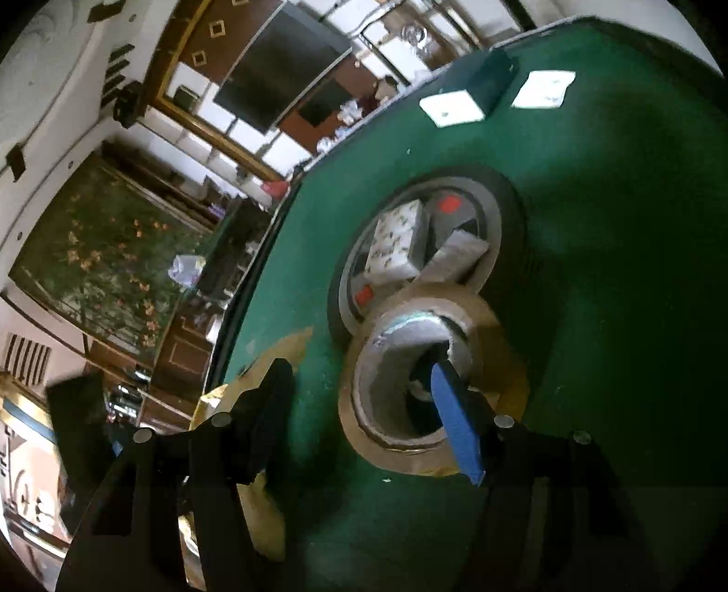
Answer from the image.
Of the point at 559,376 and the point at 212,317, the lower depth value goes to the point at 559,376.
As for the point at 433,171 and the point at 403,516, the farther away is the point at 433,171.
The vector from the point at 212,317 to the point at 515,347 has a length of 303.3 centimetres.
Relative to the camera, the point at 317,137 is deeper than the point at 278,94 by 50.3 centimetres.
